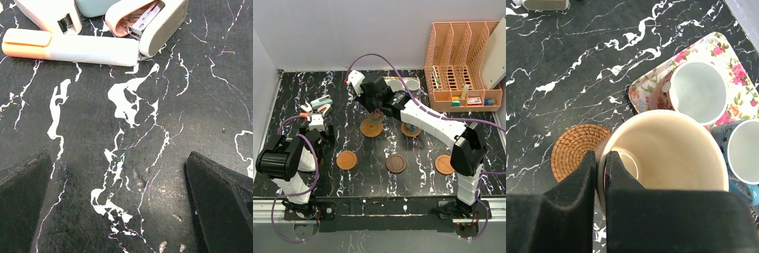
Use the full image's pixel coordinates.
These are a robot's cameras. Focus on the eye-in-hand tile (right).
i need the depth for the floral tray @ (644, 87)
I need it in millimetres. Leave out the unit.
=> 370
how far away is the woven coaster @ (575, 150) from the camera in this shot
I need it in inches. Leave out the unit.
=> 12.9
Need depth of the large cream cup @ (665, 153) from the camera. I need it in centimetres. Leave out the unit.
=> 19.5
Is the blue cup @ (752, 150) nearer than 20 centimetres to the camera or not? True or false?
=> False
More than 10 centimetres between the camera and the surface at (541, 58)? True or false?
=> True
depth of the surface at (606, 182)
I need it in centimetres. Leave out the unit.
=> 9.6
